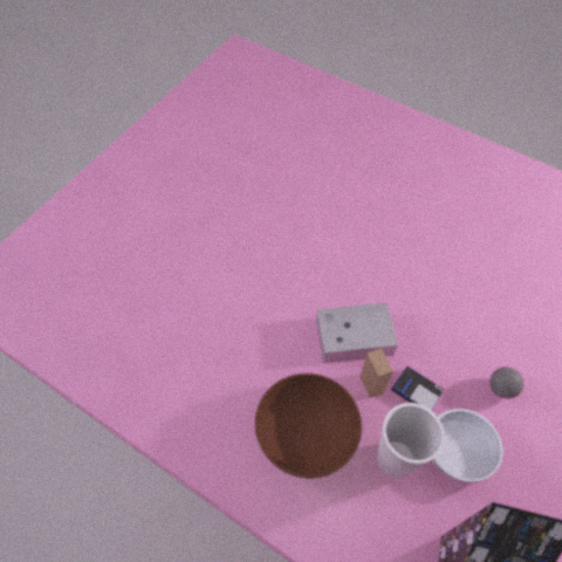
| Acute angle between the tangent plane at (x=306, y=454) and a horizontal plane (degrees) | 5 |
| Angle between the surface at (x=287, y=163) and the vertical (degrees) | 90 |
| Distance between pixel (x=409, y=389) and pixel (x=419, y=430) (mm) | 86 |
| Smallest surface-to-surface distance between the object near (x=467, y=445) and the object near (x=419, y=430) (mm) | 12 |
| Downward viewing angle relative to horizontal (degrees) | 58 |
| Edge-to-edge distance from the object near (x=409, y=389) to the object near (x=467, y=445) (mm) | 14 |
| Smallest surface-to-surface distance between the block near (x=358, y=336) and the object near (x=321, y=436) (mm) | 40 |
